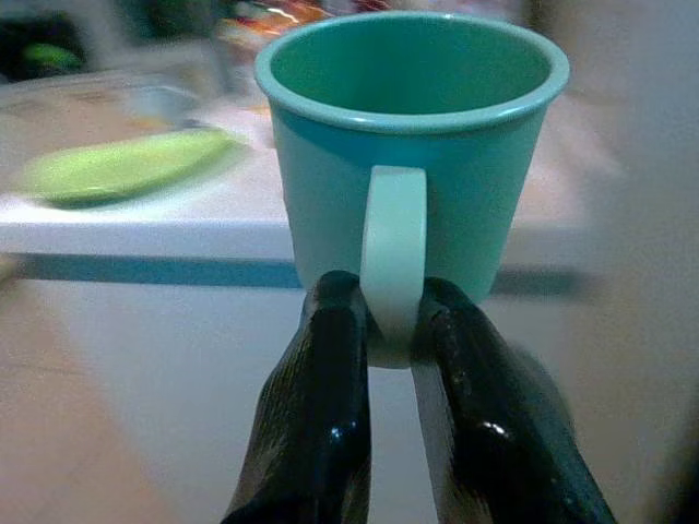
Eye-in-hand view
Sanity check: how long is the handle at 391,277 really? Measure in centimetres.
3.7 centimeters

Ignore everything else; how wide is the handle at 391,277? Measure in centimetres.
1.2 centimeters

